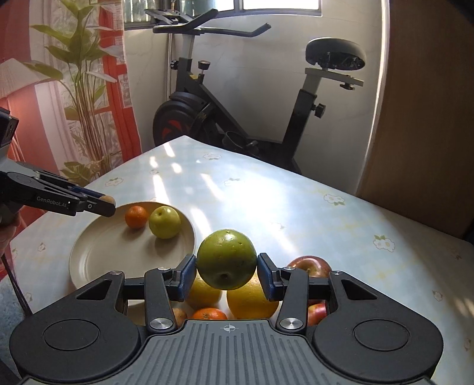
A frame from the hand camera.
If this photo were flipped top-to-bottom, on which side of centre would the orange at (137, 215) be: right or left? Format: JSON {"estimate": "left"}
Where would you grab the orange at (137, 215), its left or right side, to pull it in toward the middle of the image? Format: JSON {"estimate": "right"}
